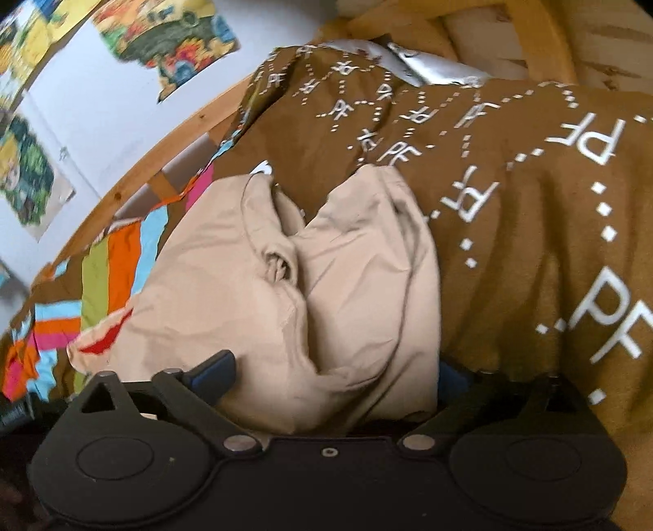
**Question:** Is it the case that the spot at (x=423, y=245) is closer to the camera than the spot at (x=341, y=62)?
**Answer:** yes

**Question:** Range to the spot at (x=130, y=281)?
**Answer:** I'd estimate 527 millimeters.

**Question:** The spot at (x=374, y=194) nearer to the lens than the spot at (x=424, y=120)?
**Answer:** yes

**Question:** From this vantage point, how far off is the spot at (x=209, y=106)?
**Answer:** Maybe 540 millimeters.

